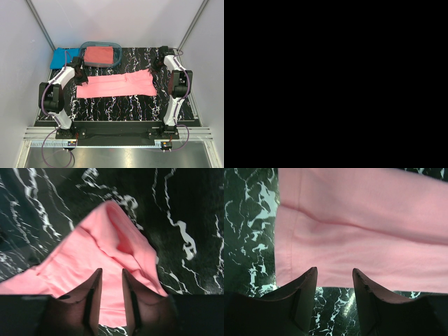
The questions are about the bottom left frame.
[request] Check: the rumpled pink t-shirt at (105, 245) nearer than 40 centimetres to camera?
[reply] Yes
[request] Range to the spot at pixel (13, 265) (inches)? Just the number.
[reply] 13
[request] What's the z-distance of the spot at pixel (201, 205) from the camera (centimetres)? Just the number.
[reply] 13
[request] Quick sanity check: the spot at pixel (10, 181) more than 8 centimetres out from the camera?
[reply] Yes
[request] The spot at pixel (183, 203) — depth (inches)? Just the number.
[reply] 5
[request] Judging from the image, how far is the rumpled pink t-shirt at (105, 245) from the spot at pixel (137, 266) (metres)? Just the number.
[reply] 0.05
